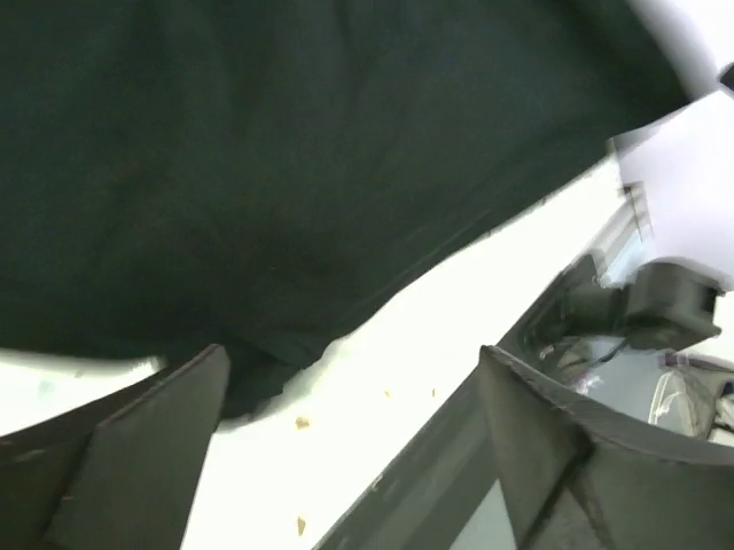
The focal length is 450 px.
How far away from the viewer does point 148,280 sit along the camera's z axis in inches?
9.28

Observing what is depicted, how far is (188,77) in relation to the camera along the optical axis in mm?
249

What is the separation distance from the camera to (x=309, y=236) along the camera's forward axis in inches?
11.66

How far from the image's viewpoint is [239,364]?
0.27 meters

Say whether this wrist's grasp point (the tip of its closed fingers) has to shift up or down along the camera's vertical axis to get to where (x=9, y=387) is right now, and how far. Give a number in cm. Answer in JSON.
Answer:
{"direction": "down", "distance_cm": 2.5}

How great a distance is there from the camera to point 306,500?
0.993 feet

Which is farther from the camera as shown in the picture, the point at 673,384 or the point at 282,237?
the point at 673,384

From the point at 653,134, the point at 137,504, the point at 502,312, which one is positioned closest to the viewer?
the point at 137,504

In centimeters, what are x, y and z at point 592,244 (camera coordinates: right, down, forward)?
(28.9, -4.5, 59.0)

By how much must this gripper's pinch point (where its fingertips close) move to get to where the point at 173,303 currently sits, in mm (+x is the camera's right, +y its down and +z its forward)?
(-102, -11, 96)

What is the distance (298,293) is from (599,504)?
24.3 centimetres

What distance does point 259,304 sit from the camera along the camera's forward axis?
0.28 meters

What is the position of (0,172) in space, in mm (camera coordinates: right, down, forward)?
(-167, -47, 197)

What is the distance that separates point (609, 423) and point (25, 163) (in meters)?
0.25

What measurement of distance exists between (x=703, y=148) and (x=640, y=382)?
354 millimetres

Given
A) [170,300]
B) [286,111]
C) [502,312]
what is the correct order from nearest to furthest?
[170,300] → [286,111] → [502,312]

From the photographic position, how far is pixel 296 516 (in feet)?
0.97

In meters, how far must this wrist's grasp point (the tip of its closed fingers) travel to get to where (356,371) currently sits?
0.19

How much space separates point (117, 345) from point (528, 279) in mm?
398

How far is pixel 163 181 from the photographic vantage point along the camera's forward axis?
24.1 cm

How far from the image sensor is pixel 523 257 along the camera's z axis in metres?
0.48

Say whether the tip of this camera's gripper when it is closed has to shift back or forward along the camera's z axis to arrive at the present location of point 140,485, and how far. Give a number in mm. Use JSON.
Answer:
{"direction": "back", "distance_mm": 58}

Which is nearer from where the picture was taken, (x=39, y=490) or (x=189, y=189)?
(x=39, y=490)

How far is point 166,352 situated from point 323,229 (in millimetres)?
123

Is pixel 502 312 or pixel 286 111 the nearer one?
pixel 286 111

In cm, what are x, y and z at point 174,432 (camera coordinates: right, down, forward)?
(-4.8, 3.7, 10.6)

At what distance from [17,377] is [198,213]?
116 millimetres
